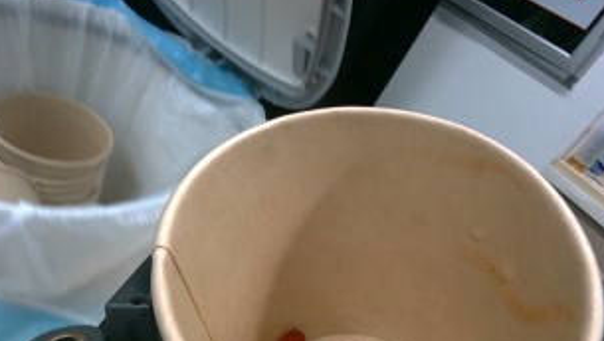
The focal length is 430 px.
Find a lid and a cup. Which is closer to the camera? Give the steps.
Lid: pixel (260, 26), depth ≈ 25.5 cm
Cup: pixel (379, 234), depth ≈ 12.7 cm
Depths: 12.7 < 25.5
Closer to the camera: cup
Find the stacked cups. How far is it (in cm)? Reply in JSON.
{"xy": [46, 141], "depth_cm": 30.7}
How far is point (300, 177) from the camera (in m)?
0.107
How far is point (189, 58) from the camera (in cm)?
28.8
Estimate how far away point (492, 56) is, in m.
1.364
